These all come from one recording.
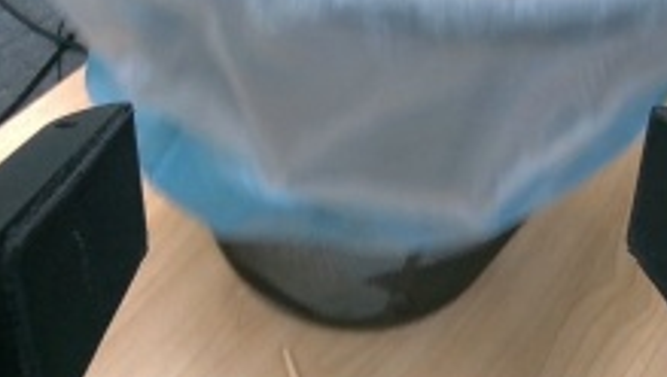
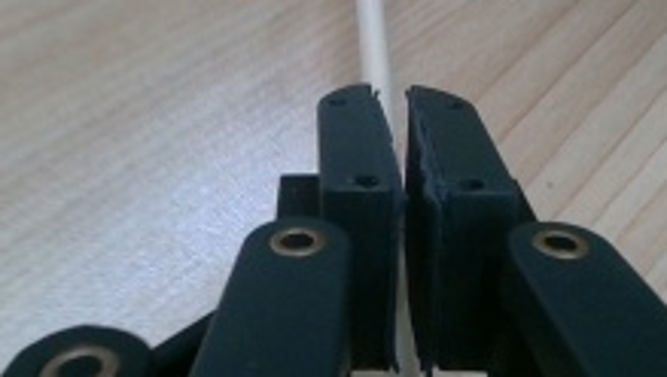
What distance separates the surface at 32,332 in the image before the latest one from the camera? Around 74 millimetres
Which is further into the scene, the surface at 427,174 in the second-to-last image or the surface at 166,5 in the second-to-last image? The surface at 427,174 in the second-to-last image
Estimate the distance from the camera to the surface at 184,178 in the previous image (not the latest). Around 198 millimetres
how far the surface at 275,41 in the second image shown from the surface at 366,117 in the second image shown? Around 56 millimetres
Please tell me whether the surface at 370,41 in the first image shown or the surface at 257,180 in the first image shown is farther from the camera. The surface at 257,180 in the first image shown
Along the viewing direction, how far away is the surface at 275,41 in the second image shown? Around 149 millimetres
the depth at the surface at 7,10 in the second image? Around 141 millimetres
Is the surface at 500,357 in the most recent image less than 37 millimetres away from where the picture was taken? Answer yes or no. No
